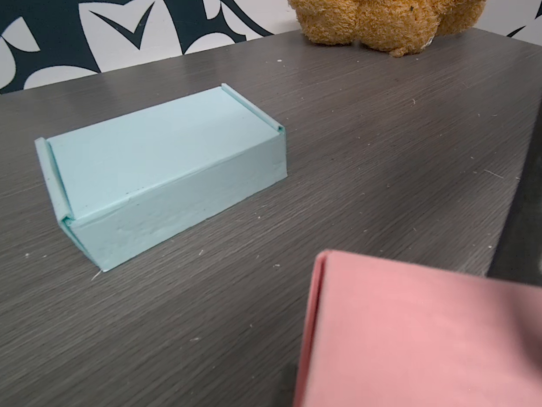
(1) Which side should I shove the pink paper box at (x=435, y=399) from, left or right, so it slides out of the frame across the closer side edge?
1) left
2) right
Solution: 1
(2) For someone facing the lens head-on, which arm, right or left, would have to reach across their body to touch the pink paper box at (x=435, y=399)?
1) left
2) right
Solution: 2
